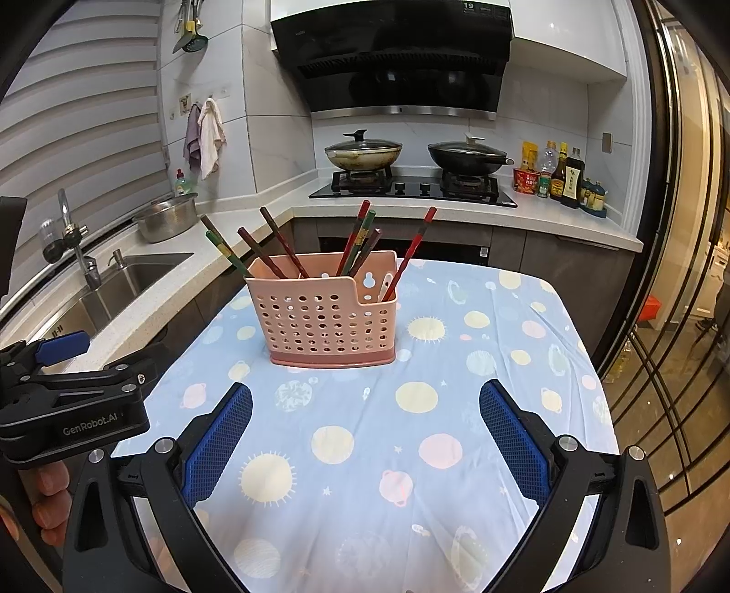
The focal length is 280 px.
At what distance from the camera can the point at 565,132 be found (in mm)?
945

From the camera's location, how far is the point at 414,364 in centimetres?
38.9

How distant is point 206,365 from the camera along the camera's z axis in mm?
389

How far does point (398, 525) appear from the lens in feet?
0.697

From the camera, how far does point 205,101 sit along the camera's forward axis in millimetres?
689

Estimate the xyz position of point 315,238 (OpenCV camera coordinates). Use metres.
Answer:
(-0.180, -0.243, 0.976)

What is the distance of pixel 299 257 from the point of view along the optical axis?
36.2 cm

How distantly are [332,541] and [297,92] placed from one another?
149.7 centimetres

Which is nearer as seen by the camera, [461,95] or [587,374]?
[587,374]

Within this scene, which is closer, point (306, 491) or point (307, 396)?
point (306, 491)

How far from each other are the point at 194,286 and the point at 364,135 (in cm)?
113.3

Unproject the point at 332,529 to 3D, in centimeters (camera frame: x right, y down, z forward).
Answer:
(-3.3, 21.6, 21.0)

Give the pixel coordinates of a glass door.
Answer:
(675, 319)

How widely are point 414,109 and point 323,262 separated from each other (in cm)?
112.1

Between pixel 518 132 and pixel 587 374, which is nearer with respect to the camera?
pixel 587 374

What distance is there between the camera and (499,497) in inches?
8.70

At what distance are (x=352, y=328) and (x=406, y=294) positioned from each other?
0.672ft

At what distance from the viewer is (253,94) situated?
0.741 metres
